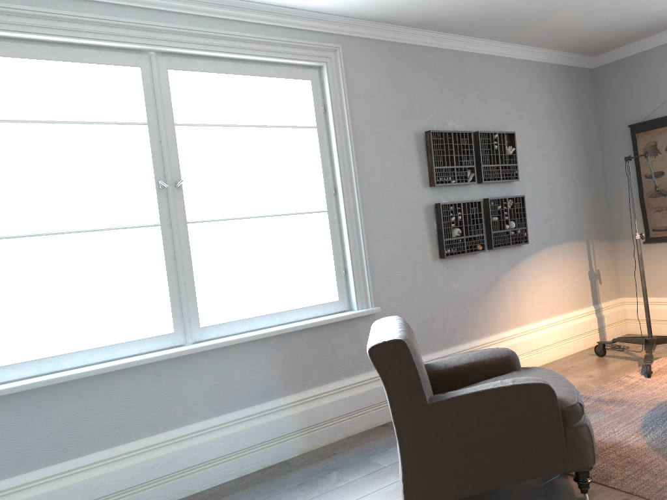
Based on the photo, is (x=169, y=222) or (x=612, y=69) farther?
(x=612, y=69)

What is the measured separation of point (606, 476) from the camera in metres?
2.65

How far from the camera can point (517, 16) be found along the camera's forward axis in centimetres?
428

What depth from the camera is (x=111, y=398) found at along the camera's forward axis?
2.92 meters

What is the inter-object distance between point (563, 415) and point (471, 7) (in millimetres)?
2830

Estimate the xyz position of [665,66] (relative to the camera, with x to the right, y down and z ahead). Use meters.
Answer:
(2.99, -1.62, 5.20)

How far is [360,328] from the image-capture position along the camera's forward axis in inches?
152

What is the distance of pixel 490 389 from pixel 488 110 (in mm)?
2980

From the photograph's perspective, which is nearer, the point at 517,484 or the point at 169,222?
the point at 517,484

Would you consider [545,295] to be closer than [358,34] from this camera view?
No

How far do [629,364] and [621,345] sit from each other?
75 centimetres

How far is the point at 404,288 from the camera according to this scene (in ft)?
13.5

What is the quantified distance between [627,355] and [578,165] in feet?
5.94

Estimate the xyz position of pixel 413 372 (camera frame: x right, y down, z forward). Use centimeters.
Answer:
(34, 54, 247)

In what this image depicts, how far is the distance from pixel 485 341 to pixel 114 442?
2818 millimetres

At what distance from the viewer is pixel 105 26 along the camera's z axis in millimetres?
3023

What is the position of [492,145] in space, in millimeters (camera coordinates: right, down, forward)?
(1294, -819, 4694)

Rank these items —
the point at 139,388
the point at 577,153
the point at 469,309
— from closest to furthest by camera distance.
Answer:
the point at 139,388, the point at 469,309, the point at 577,153

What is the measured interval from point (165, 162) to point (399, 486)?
211 cm

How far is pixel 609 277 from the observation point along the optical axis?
5.65 meters

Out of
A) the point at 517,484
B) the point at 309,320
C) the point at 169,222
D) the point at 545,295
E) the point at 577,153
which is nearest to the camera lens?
the point at 517,484

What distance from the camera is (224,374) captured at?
328 centimetres

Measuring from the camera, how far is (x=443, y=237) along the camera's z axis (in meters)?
4.28
